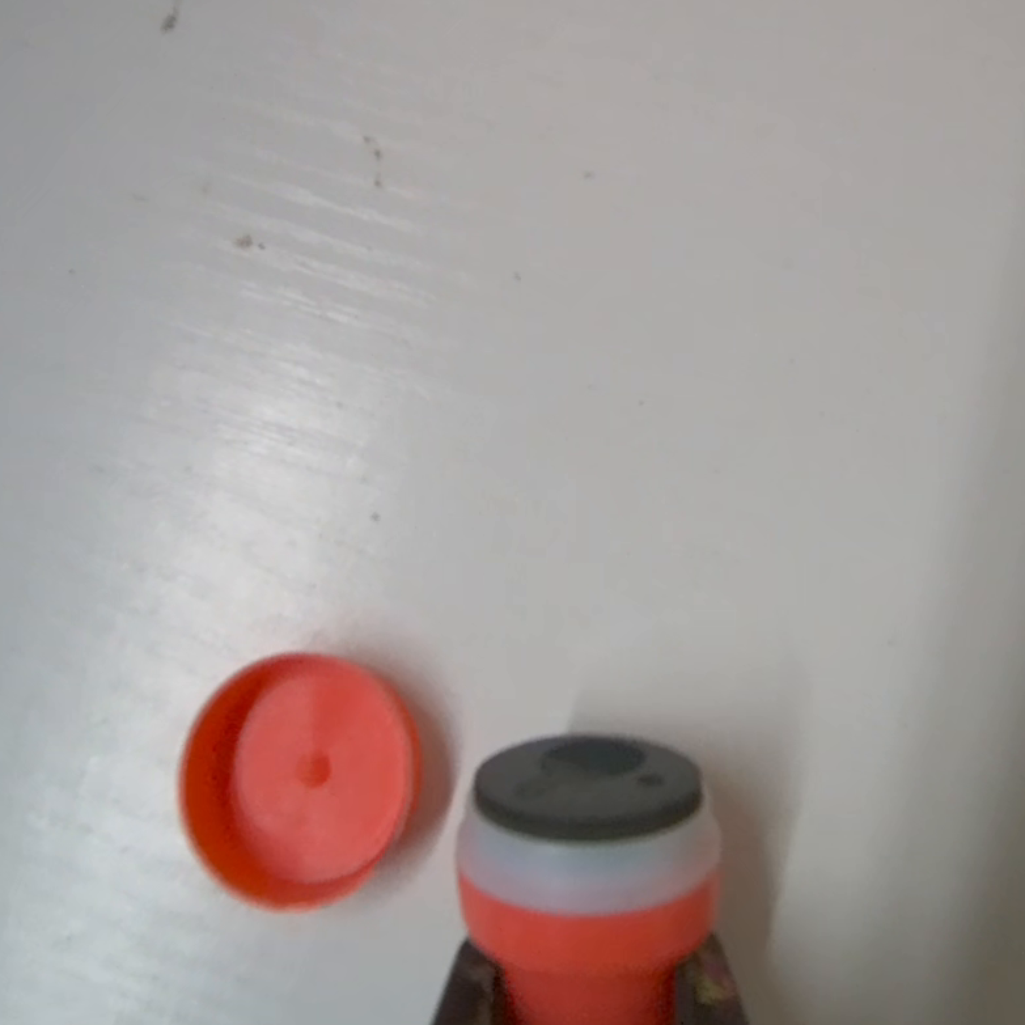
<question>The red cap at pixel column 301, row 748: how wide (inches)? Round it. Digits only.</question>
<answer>1</answer>
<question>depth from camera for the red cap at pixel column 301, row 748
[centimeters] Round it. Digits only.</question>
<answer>10</answer>
